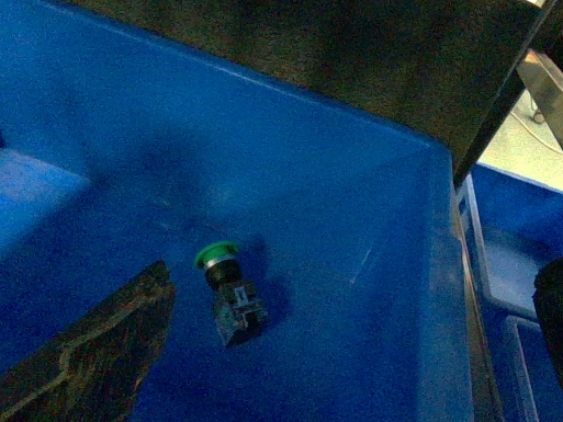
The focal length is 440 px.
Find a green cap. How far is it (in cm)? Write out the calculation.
Pixel: (223, 248)
Opposite edges: (194, 260), (235, 244)
Apparent size = sqrt((235 - 194)^2 + (260 - 244)^2) = 44 px
True size ≈ 3.7 cm
Distance = focal length * true size / apparent size = 440 * 3.7 / 44 = 37.0 cm
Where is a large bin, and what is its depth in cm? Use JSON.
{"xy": [145, 141], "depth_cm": 38.8}
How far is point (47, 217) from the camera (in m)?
0.394
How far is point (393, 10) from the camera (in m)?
0.304
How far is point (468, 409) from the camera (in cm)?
16.3
